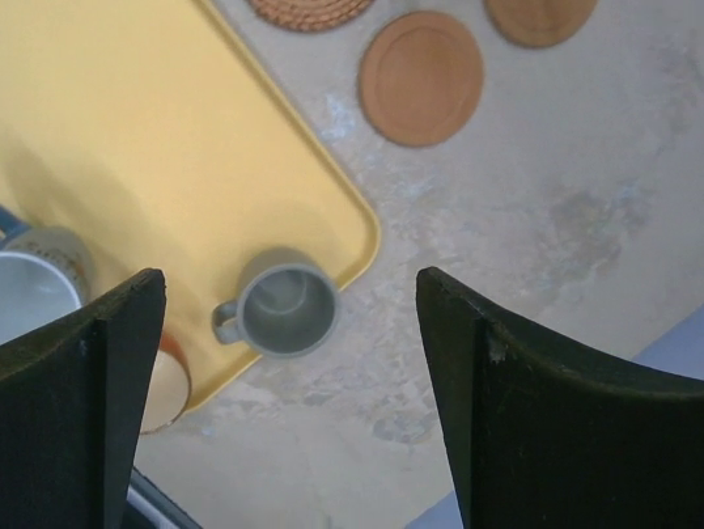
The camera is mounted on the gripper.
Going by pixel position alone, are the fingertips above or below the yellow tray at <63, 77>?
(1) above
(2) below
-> 2
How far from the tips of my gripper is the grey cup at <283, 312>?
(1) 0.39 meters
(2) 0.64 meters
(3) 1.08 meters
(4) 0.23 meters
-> 4
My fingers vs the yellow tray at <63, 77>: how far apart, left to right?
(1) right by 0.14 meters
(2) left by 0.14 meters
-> 2
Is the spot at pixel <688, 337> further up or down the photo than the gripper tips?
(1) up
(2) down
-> 2
